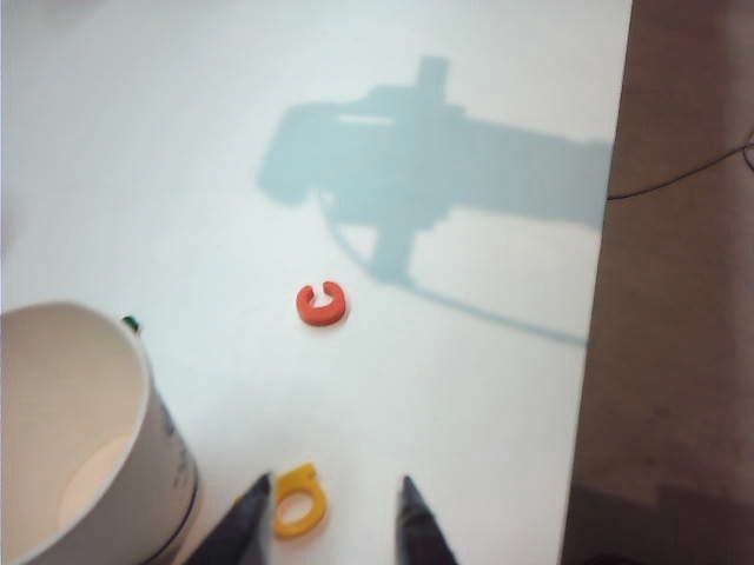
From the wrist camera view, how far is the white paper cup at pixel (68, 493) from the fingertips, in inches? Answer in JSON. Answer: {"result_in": 6.5}
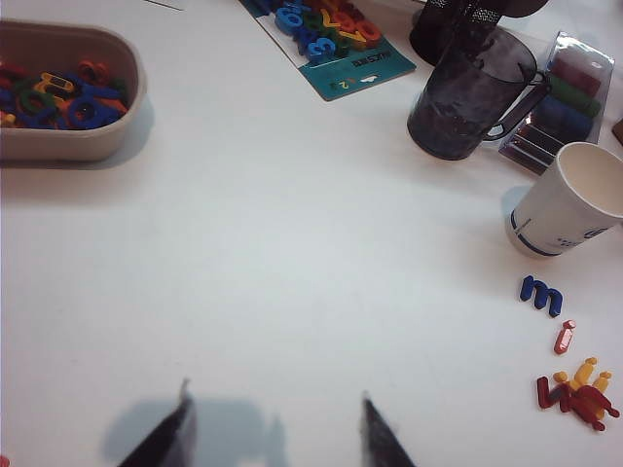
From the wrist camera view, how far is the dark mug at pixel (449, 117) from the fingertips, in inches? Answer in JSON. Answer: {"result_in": 14.0}
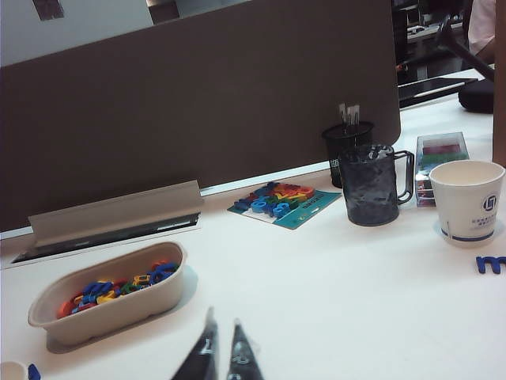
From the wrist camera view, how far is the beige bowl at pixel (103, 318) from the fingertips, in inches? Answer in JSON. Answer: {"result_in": 14.7}
